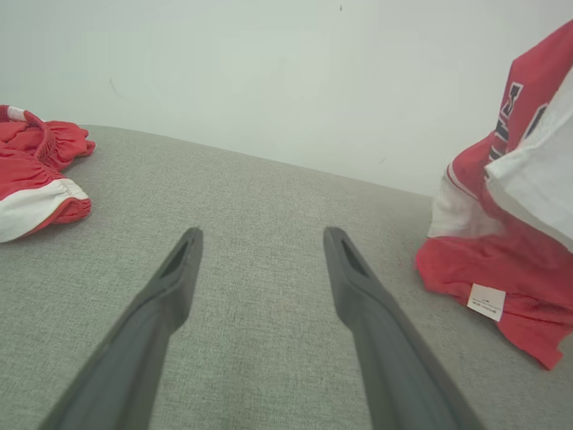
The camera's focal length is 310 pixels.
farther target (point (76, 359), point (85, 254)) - point (85, 254)
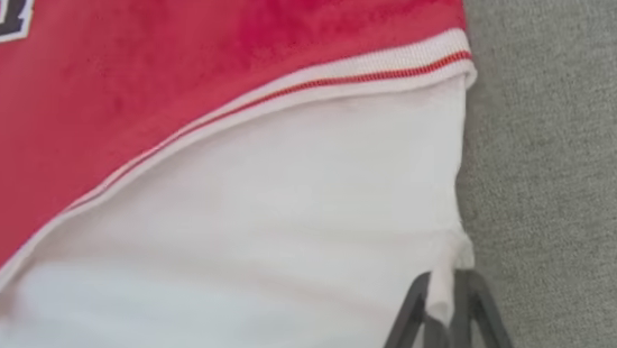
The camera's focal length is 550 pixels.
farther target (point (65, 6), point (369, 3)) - point (65, 6)
